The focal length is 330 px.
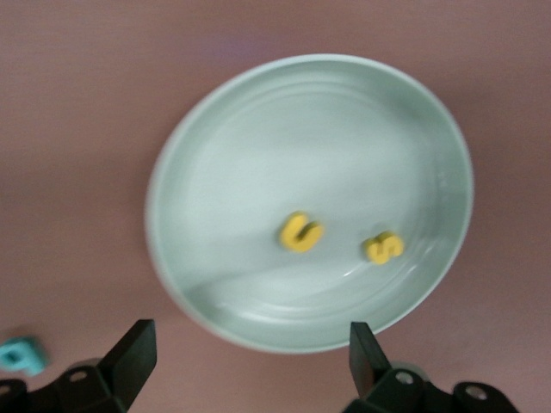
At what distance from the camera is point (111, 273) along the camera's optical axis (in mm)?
229

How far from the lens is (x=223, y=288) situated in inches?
9.27

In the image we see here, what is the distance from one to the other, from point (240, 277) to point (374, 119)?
13.8 centimetres

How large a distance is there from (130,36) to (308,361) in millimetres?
264

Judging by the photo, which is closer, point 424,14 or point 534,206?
point 424,14

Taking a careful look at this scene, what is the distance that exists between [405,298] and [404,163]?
9.7cm

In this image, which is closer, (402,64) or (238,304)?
(402,64)

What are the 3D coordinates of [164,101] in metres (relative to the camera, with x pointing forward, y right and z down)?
(0.190, -0.065, -0.061)

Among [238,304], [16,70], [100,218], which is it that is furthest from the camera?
[238,304]

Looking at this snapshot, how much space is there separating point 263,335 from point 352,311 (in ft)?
0.224

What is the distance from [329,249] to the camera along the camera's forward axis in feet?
0.771

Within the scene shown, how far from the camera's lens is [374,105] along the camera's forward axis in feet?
0.639

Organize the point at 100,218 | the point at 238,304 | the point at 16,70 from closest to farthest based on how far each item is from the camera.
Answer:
the point at 16,70
the point at 100,218
the point at 238,304

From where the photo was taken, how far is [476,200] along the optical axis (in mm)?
236

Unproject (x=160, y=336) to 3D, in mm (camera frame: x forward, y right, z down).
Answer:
(254, -90, 99)

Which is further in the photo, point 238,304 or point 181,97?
point 238,304

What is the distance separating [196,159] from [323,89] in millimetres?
84

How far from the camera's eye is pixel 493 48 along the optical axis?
197mm

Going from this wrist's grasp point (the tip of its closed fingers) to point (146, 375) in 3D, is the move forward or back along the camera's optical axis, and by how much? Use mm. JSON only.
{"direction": "back", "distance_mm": 24}

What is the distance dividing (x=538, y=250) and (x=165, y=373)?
1.022 ft

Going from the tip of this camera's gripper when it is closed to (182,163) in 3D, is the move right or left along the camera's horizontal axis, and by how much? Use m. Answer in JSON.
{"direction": "left", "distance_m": 0.045}

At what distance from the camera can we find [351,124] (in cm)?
20.2

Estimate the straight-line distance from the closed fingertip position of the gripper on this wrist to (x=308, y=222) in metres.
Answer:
0.085

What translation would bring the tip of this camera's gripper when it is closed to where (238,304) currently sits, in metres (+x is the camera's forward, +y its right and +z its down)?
(0.077, -0.017, 0.010)

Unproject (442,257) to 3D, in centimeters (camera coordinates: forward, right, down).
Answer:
(22.3, 11.1, 3.4)

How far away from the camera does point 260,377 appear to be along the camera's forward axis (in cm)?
28.0

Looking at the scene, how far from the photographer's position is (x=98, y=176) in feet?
0.666
